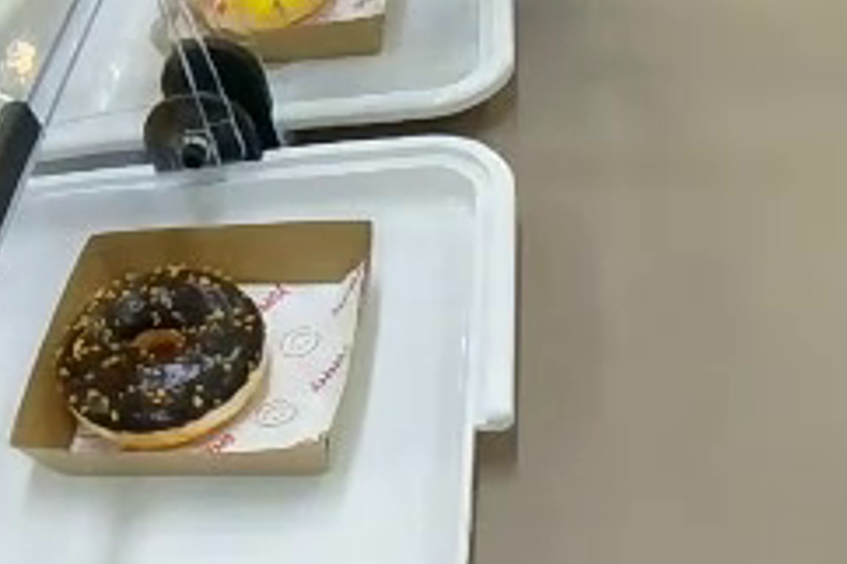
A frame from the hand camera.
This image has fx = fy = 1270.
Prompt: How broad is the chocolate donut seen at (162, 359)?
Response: Roughly 91mm

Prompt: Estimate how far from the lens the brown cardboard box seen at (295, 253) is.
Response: Roughly 584mm

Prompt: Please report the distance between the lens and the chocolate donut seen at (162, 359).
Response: Roughly 545mm

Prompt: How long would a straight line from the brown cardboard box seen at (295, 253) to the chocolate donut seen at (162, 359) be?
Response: Roughly 84mm

